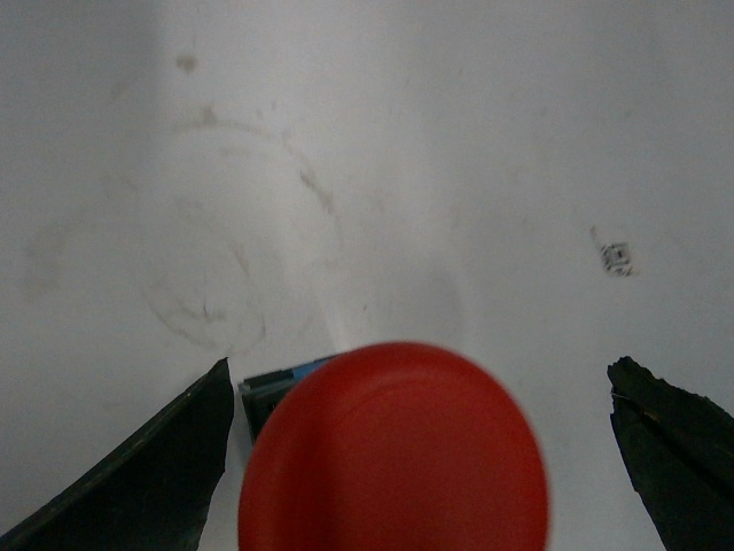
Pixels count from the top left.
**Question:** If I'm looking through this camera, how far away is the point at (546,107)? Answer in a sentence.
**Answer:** The point at (546,107) has a depth from the camera of 169 mm.

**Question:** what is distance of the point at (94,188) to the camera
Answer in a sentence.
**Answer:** The estimated depth of the point at (94,188) from the camera is 114 mm.

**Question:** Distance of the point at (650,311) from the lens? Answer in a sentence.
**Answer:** The point at (650,311) sits 169 mm from the camera.

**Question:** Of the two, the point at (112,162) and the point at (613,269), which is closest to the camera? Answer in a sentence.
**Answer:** Between the point at (613,269) and the point at (112,162), the nearer to the camera turns out to be the point at (112,162).

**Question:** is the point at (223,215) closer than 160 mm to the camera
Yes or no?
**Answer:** yes

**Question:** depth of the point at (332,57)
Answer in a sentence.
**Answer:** By my estimate, the point at (332,57) is 141 mm from the camera.

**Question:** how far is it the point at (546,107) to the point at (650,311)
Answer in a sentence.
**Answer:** The point at (546,107) and the point at (650,311) are 84 mm apart.

